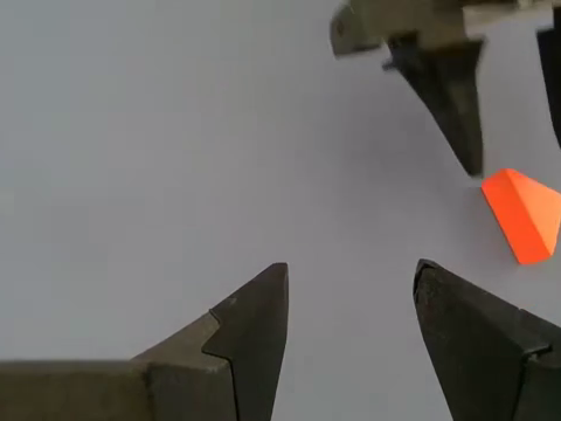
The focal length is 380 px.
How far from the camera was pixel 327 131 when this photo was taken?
0.835ft

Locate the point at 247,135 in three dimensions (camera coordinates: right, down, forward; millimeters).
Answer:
(-21, -50, 253)

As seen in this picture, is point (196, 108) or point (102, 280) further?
point (196, 108)

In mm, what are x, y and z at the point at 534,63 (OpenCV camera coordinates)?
(198, -114, 276)

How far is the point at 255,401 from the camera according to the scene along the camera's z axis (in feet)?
0.233

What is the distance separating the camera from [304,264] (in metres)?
0.225

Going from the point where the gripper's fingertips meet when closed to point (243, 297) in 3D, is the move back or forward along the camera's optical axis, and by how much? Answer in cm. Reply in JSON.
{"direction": "back", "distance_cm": 2.8}

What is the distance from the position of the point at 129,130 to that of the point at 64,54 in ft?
0.249

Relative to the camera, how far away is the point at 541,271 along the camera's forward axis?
0.730ft

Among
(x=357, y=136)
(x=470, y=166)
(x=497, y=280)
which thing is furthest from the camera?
(x=357, y=136)

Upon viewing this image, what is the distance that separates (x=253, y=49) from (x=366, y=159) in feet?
0.378

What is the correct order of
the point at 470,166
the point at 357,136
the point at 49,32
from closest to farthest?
the point at 470,166
the point at 357,136
the point at 49,32

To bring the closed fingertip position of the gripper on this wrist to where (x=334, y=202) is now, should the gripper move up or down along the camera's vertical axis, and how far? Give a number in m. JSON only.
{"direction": "up", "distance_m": 0.025}

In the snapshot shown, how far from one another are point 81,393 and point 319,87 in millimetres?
256

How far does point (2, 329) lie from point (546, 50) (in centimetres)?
33.4

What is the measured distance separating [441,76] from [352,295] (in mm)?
126

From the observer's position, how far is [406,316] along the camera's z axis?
0.214 m

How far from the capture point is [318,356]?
0.207 meters

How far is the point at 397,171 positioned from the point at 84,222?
19.6 centimetres

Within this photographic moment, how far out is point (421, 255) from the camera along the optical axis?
227 mm

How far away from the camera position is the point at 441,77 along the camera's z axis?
173 mm

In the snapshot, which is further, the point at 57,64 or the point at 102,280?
the point at 57,64

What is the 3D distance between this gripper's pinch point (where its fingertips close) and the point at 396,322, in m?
0.123

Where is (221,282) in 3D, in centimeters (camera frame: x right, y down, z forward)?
(-3.3, 4.1, 22.1)

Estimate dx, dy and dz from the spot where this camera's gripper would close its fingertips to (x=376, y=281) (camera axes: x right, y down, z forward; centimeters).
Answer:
(3.7, 2.2, 11.3)

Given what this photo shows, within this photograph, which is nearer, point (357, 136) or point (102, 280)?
point (102, 280)

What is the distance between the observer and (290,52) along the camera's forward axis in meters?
0.275
